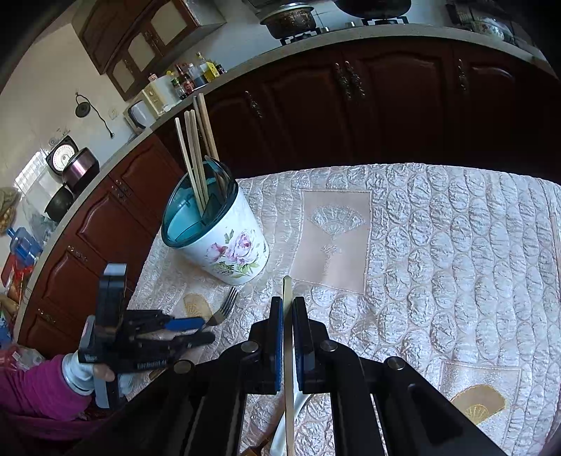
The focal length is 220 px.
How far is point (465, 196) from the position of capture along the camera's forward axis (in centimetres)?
18.8

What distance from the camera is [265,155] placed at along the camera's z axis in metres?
1.025

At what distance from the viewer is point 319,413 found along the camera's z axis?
0.534 feet

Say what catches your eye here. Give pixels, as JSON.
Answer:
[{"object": "thin pale stick", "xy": [288, 337]}, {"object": "magenta sleeve", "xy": [38, 389]}]

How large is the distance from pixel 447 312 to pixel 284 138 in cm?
94.0

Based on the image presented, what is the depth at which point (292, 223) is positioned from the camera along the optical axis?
0.317 meters

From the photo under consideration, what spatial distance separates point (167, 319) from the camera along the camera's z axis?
0.261 meters

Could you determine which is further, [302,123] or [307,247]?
[302,123]

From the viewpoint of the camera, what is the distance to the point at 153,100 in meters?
1.039

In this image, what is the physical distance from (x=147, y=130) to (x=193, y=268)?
1253 millimetres

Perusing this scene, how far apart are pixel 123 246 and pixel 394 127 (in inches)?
58.93

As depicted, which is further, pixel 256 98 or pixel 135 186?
pixel 135 186

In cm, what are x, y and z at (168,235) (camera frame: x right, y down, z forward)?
(-15.2, -1.9, 26.1)

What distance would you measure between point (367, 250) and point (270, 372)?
213mm

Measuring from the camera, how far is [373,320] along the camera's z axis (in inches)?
7.92

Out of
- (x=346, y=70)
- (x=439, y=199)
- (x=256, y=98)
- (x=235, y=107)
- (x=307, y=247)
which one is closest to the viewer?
(x=439, y=199)

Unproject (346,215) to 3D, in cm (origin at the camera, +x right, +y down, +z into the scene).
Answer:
(8.5, -4.5, 27.6)

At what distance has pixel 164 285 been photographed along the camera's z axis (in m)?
0.376
